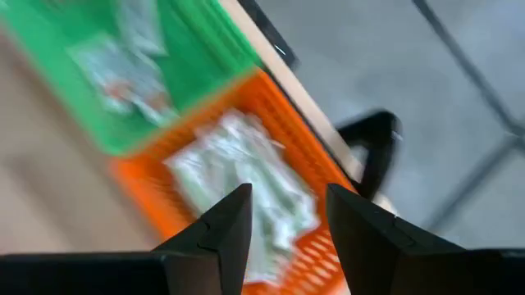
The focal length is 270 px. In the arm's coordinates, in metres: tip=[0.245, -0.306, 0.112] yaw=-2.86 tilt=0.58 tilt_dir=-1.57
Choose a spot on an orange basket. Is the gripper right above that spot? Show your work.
Orange basket: at (314, 277)
Spot straight below the gripper: (263, 195)
Gap right in the picture ≈ 0.038 m
Gap up in the picture ≈ -0.057 m
Picture right, in the arm's axes = (cos(yaw), sin(yaw)) = (cos(-2.86), sin(-2.86)) = (-0.961, -0.278)
Picture up, in the arm's axes = (-sin(yaw), cos(yaw)) = (0.278, -0.961)
Move = gap right * picture right + gap up * picture up = 0.038 * (-0.961, -0.278) + (-0.057) * (0.278, -0.961) = (-0.052, 0.044) m
Target = tip + move = (0.245, -0.306) + (-0.052, 0.044) = (0.193, -0.262) m
Distance to move = sqrt((-0.052)^2 + 0.044^2) = 0.068 m
Lined up (within 0.02 m)? 0.068 >= 0.02, so no
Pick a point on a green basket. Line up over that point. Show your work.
Green basket: at (212, 56)
Spot straight below the gripper: (263, 195)
Gap right in the picture ≈ -0.041 m
Gap up in the picture ≈ 0.114 m
Picture right, in the arm's axes = (cos(yaw), sin(yaw)) = (cos(-2.86), sin(-2.86)) = (-0.961, -0.278)
Picture up, in the arm's axes = (-sin(yaw), cos(yaw)) = (0.278, -0.961)
Move = gap right * picture right + gap up * picture up = -0.041 * (-0.961, -0.278) + 0.114 * (0.278, -0.961) = (0.071, -0.098) m
Target = tip + move = (0.245, -0.306) + (0.071, -0.098) = (0.316, -0.404) m
Distance to move = sqrt(0.071^2 + (-0.098)^2) = 0.121 m
Lined up before moving (within 0.02 m)? 0.121 >= 0.02, so no
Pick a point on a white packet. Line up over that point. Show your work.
White packet: at (141, 29)
Spot straight below the gripper: (263, 195)
Gap right in the picture ≈ -0.098 m
Gap up in the picture ≈ 0.132 m
Picture right, in the arm's axes = (cos(yaw), sin(yaw)) = (cos(-2.86), sin(-2.86)) = (-0.961, -0.278)
Picture up, in the arm's axes = (-sin(yaw), cos(yaw)) = (0.278, -0.961)
Move = gap right * picture right + gap up * picture up = -0.098 * (-0.961, -0.278) + 0.132 * (0.278, -0.961) = (0.131, -0.100) m
Target = tip + move = (0.245, -0.306) + (0.131, -0.100) = (0.376, -0.406) m
Distance to move = sqrt(0.131^2 + (-0.100)^2) = 0.165 m
Lined up before moving (within 0.02 m)? 0.165 >= 0.02, so no
